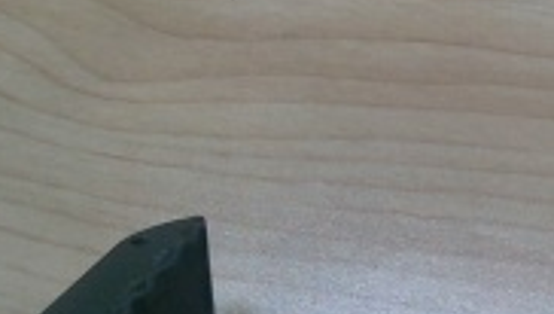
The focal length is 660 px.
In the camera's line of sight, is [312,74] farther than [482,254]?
Yes

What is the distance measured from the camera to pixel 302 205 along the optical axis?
0.387ft

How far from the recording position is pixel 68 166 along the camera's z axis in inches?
5.16

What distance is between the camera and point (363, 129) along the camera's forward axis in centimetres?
12.5

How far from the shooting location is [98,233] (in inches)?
4.79

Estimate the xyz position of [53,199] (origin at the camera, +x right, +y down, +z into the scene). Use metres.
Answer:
(-0.039, 0.008, 0.127)

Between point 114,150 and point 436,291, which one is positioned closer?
point 436,291

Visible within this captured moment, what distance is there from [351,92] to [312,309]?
45 millimetres

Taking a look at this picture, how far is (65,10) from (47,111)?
27 millimetres

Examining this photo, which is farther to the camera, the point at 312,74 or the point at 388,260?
the point at 312,74

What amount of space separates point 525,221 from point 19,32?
111 mm

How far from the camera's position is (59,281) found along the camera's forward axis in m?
0.118

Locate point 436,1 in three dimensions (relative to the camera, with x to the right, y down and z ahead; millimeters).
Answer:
(34, -33, 141)

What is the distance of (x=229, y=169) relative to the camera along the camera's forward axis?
0.410 feet

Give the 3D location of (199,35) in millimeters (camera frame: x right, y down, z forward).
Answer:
(-15, -25, 145)

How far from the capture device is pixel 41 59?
0.148 m

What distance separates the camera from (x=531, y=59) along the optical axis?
0.128m

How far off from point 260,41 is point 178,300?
2.90 inches

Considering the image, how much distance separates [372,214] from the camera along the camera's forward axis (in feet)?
0.376

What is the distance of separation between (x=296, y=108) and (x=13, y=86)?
0.057 metres
